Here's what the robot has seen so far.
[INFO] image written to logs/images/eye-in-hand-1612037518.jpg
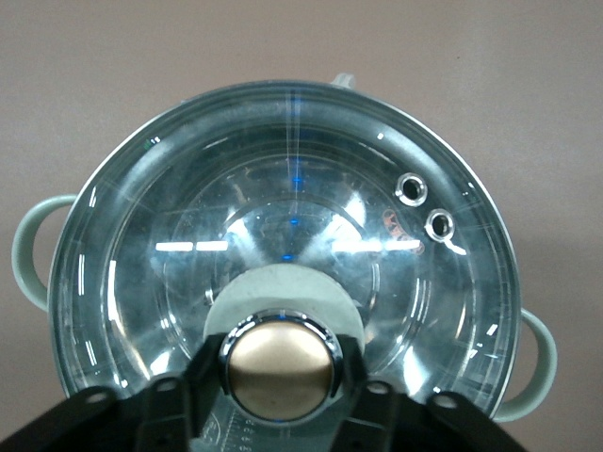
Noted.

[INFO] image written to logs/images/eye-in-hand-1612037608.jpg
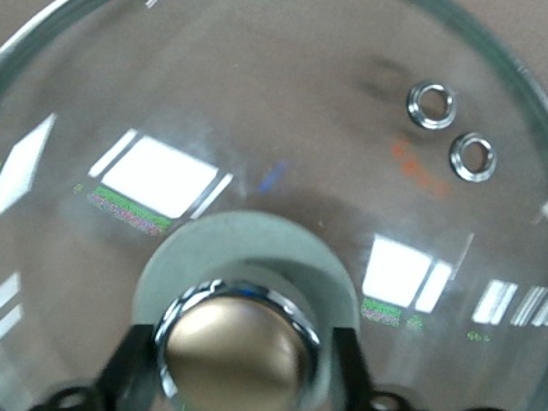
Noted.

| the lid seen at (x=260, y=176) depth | 20.6 centimeters. |
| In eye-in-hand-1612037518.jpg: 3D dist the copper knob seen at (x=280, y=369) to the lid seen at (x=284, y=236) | 8.1 centimeters. |
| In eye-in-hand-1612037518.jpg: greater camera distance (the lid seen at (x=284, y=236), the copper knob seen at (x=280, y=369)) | The lid. |
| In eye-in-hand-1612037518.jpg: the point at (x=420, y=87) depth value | 30.6 centimeters. |
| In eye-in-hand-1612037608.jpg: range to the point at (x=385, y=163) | 19.7 centimeters. |
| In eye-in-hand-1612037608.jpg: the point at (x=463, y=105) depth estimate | 18.6 centimeters. |
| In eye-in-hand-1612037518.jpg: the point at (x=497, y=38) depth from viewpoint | 30.3 centimeters. |
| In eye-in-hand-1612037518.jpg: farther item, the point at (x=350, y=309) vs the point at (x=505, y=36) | The point at (x=505, y=36). |
